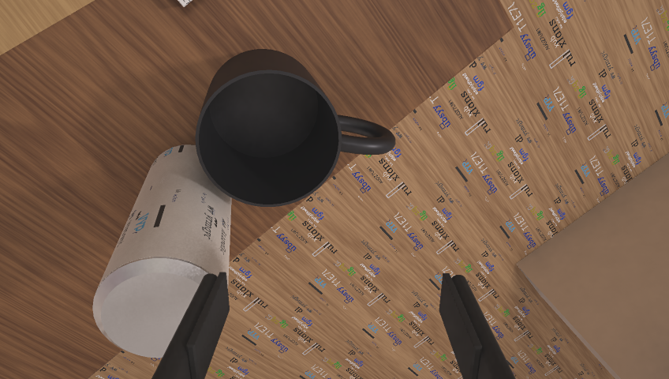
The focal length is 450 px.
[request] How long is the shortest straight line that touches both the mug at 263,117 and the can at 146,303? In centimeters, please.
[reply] 0.7 cm.
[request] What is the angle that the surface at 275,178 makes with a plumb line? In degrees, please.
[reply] 1 degree.
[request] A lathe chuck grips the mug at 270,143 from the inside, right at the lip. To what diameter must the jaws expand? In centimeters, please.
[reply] 7.1 cm.
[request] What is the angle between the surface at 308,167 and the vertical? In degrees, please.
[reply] 1 degree.
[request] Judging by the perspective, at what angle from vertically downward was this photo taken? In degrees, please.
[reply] 29 degrees.
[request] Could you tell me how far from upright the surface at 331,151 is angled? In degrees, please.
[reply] 1 degree.
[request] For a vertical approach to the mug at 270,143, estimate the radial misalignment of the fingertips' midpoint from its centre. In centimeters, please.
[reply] 1.8 cm.
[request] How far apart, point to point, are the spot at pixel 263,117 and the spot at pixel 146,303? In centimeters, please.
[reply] 14.6 cm.
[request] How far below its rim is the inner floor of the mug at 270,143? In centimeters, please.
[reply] 6.4 cm.
